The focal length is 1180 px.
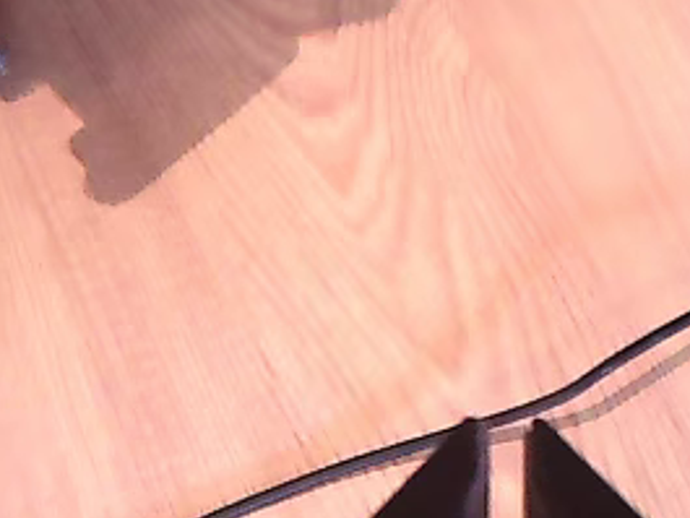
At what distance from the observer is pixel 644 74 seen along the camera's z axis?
0.397 m

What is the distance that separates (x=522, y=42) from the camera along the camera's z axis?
1.342ft

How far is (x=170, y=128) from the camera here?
41.7 cm

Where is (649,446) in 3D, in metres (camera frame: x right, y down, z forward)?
(0.091, 0.056, 0.350)

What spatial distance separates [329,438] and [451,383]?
0.041 meters

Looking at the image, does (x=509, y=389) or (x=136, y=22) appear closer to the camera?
(x=509, y=389)

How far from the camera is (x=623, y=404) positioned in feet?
1.168

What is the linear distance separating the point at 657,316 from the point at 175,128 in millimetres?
176

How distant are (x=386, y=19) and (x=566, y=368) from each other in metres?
0.144

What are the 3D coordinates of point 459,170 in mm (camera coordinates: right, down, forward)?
(38, -30, 394)

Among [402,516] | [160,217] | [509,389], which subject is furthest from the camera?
[160,217]

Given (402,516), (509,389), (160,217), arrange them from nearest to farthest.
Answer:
1. (402,516)
2. (509,389)
3. (160,217)

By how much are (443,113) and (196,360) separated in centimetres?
11.6

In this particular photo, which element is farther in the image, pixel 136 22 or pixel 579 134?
pixel 136 22

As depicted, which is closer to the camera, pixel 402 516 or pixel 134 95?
pixel 402 516

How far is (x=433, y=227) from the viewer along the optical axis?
1.272 ft

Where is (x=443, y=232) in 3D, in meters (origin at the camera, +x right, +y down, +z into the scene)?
(0.032, -0.008, 0.386)

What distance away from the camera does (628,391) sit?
14.05 inches

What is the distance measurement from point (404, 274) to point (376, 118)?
59 mm

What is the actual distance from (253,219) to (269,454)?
0.079m

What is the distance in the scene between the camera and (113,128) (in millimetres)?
419

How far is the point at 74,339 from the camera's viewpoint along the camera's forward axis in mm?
391

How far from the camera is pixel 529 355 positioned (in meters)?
0.366
